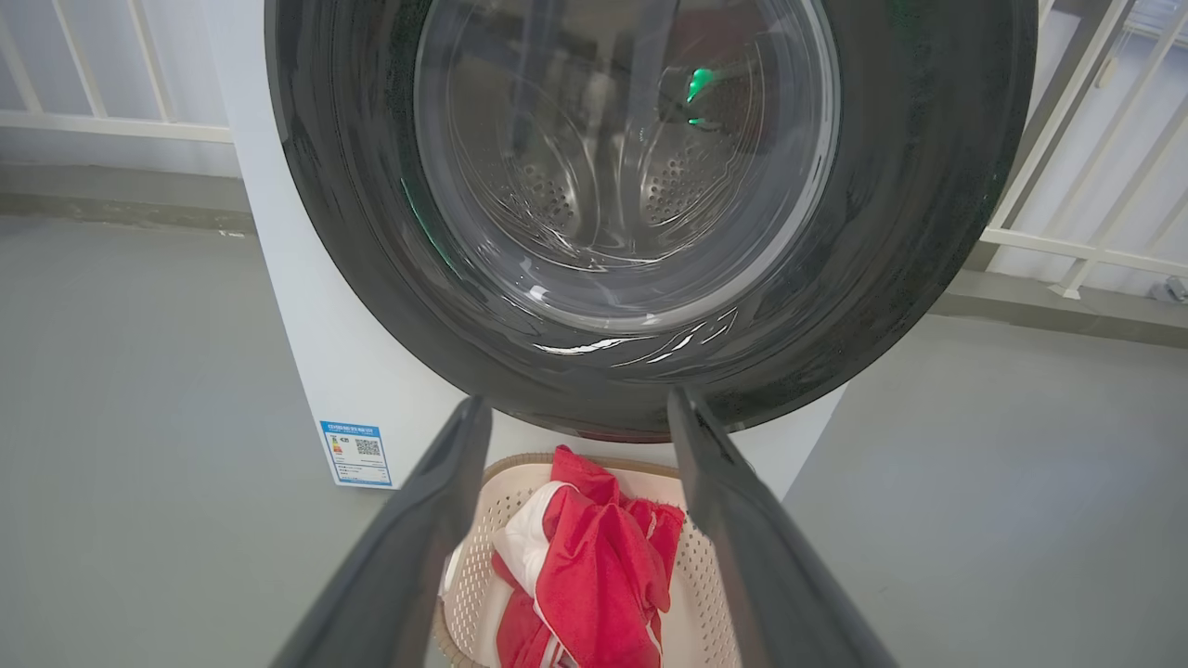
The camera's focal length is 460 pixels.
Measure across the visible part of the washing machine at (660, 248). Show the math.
Real size ≈ 52.7 cm
Opposite edges: (263, 248), (970, 248)
Size in the image = 970 - 263 = 707 px
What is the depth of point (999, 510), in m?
0.647
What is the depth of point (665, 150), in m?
0.359
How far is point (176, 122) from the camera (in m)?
1.028
